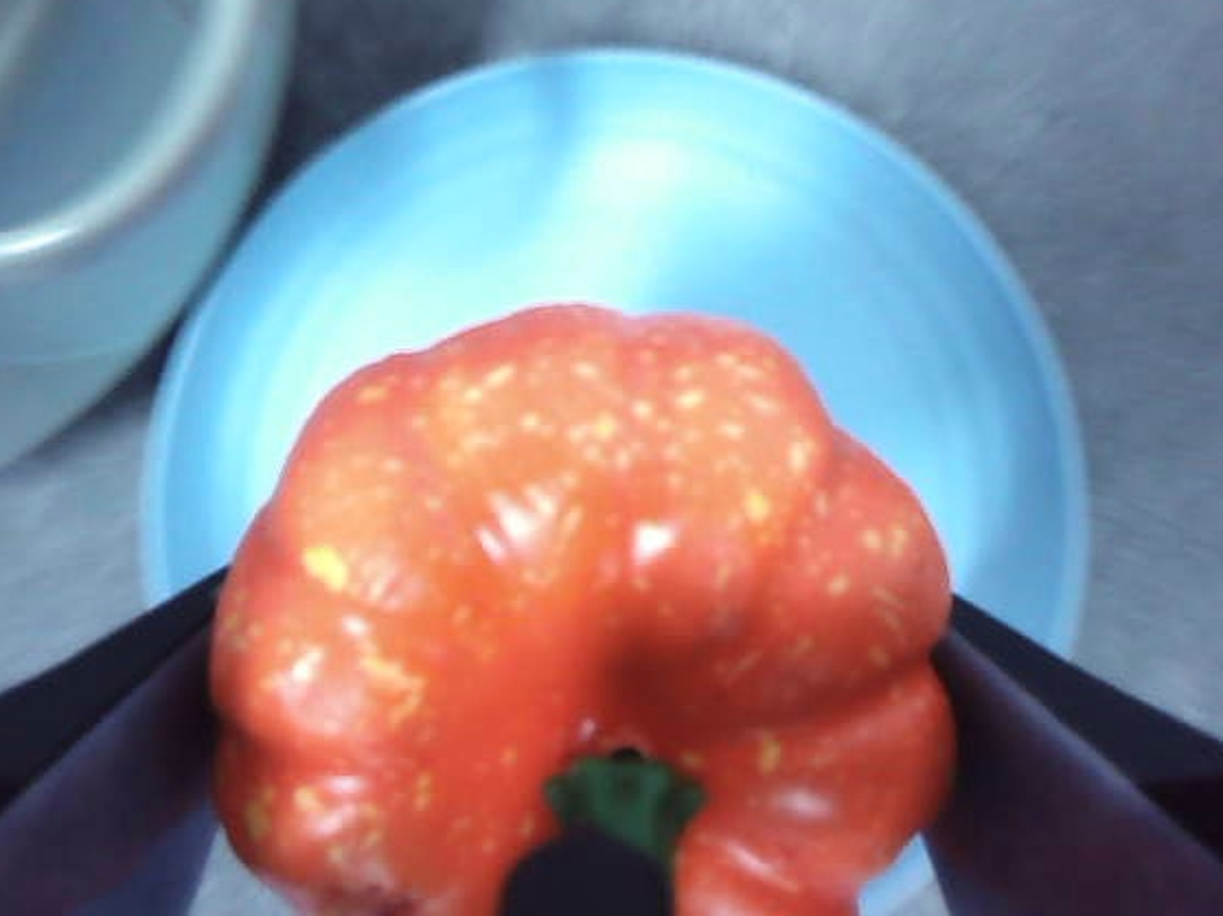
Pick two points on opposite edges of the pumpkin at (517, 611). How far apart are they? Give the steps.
True size: about 7.2 cm
Endpoints: (218, 611), (947, 611)
Size in the image = 947 - 218 = 729 px
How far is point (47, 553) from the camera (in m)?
0.244
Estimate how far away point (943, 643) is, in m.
0.110
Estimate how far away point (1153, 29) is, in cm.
25.1
